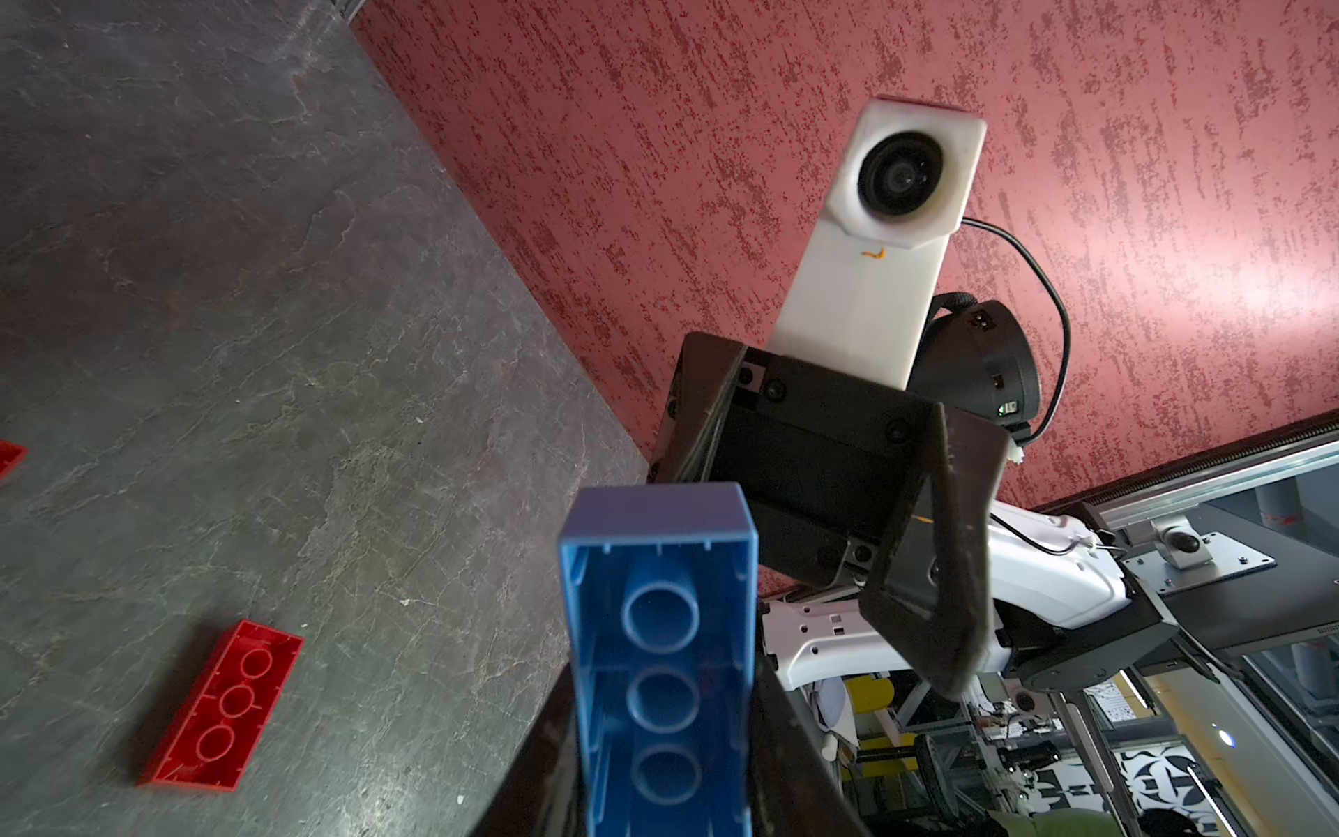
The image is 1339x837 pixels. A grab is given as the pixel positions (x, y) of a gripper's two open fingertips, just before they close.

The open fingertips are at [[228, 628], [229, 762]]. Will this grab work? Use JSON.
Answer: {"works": false, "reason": "finger_hits_object"}

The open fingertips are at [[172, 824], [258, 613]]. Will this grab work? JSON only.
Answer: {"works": true}

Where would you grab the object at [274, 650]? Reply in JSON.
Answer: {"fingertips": [[153, 694], [281, 718]]}

